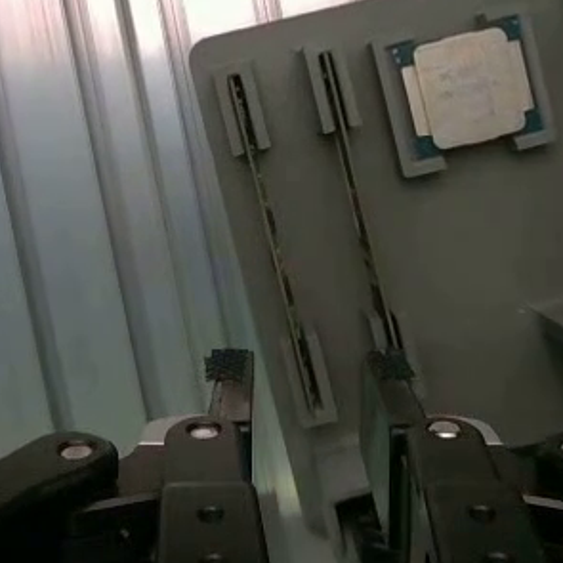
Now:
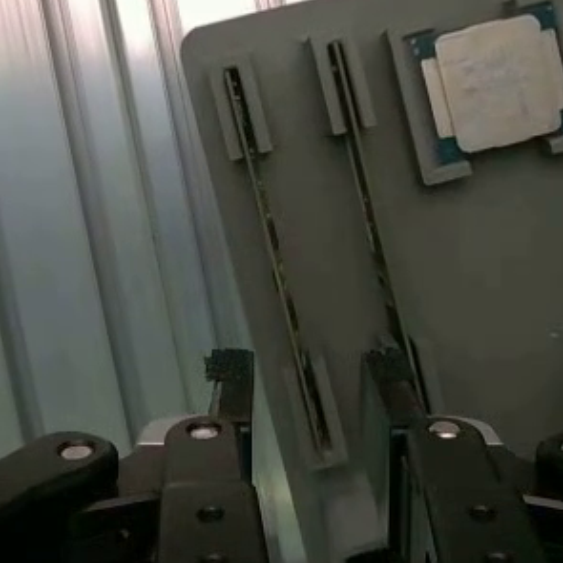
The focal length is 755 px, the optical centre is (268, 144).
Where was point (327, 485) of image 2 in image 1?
[319, 443]
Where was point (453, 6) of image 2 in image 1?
[430, 20]
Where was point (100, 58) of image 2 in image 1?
[118, 66]
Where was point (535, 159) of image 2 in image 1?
[503, 155]
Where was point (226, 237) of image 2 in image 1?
[229, 224]
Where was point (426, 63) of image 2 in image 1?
[406, 71]
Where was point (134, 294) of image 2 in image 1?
[148, 275]
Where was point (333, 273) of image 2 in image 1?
[324, 256]
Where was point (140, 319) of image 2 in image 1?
[153, 297]
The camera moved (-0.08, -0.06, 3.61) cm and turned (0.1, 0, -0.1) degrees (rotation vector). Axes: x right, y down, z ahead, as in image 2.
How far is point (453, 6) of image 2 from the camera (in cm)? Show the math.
Same point in image 1: (430, 20)
Lens distortion: small
Without the rotation = (430, 20) rotated by (-0.1, 0, 0.1) degrees = (430, 22)
Disparity in x = 430 - 453 = -23 px
Pixels from centre = 430 - 268 = 162 px
Depth = (focal length * move right - pixels from centre * move ahead) / disparity = (755 * (-0.08) - 162 * 3.61) / (-23) = (-60.4 - 584.82) / (-23) = -645.22 / (-23) = 28.1 cm
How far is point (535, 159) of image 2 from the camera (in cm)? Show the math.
Same point in image 1: (503, 155)
Lens distortion: small
Without the rotation = (503, 155) rotated by (-0.1, 0, 0.1) degrees = (503, 157)
Disparity in x = 503 - 535 = -32 px
Pixels from centre = 503 - 268 = 235 px
Depth = (focal length * move right - pixels from centre * move ahead) / disparity = (755 * (-0.08) - 235 * 3.61) / (-32) = (-60.4 - 848.35) / (-32) = -908.75 / (-32) = 28.4 cm
